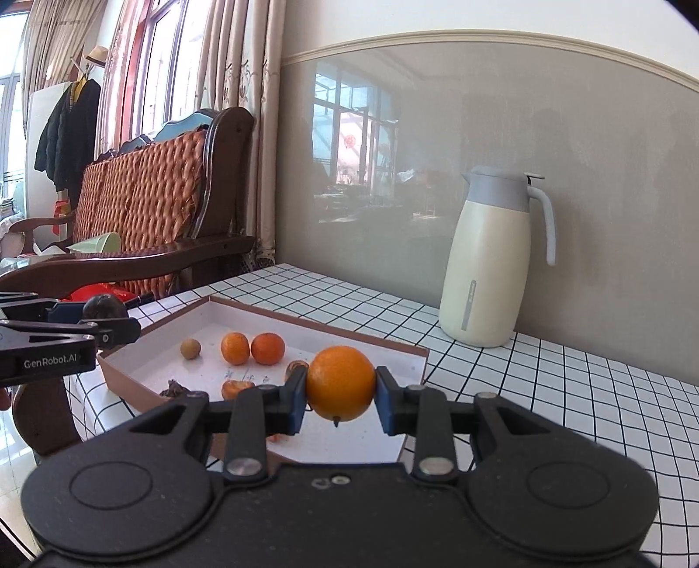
[request] Is it the case that the spot at (186, 178) is closer to the camera than the spot at (567, 252)?
[1] Yes
[2] No
[reply] 2
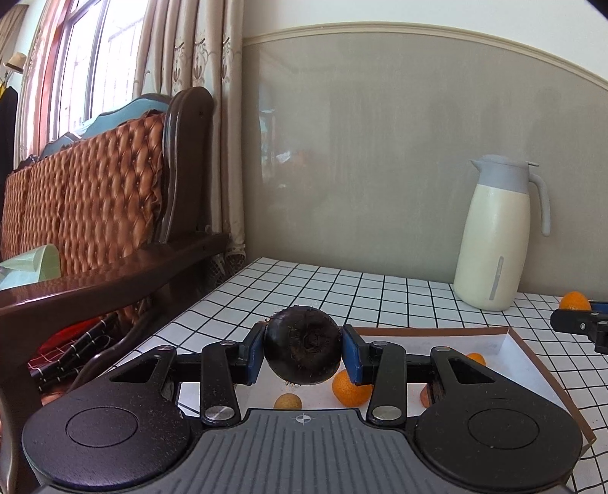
[request] Is it the case that the spot at (421, 151) is closer to the camera than the spot at (293, 221)?
[1] No
[2] Yes
[reply] 2
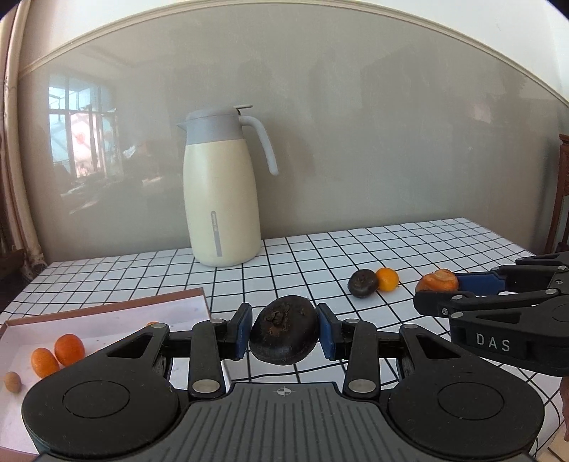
[request] Is it the case that the spot at (228, 194) is closer to the camera than the spot at (267, 171)?
[1] No
[2] Yes
[reply] 2
